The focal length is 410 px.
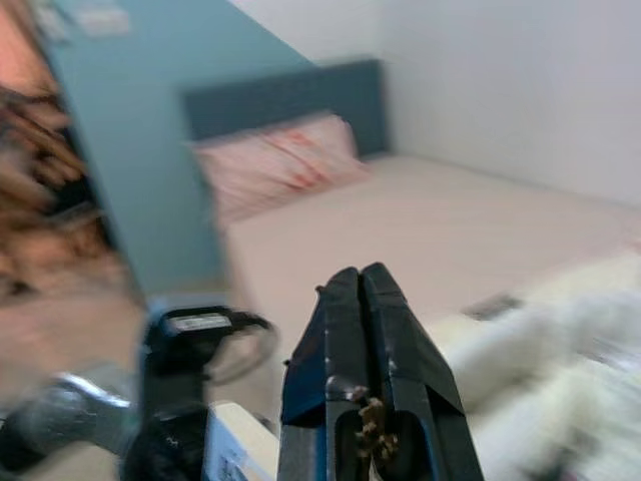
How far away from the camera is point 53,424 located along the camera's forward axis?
326 millimetres

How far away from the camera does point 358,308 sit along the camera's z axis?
8.1 centimetres

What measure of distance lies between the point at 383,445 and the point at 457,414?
0.054 ft

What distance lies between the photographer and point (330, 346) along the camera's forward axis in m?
0.07

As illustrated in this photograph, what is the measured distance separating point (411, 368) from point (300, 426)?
0.82 inches

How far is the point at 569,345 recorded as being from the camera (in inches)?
21.05

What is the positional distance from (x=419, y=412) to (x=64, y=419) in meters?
0.36

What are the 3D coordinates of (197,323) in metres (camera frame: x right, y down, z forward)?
(-0.079, 0.057, 0.260)

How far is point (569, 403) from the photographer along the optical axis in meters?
0.42

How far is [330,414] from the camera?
6.3 cm

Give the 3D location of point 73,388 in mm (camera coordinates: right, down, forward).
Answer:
(-203, 126, 330)

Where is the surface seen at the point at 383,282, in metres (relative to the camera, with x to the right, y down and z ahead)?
(0.014, 0.010, 0.091)

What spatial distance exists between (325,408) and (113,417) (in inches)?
12.29

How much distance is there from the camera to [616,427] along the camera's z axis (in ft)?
1.23

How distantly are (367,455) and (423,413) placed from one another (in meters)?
0.01

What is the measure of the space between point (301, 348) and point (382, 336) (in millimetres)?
16

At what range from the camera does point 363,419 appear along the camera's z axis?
0.207 ft

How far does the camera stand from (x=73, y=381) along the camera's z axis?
334 mm
